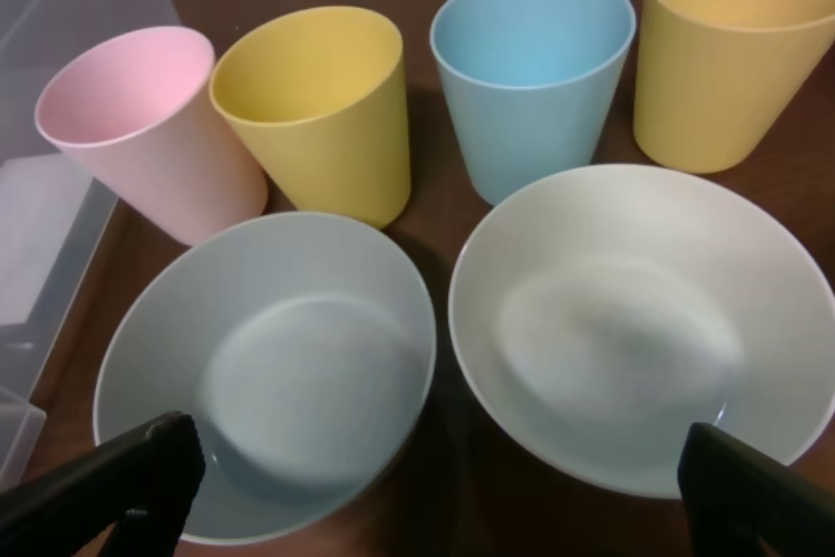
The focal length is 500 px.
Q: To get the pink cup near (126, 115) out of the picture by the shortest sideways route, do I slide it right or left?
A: left
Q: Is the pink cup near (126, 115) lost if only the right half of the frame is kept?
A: yes
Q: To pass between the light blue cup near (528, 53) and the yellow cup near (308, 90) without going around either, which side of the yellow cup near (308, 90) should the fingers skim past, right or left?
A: right
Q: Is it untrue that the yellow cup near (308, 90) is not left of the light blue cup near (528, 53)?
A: yes
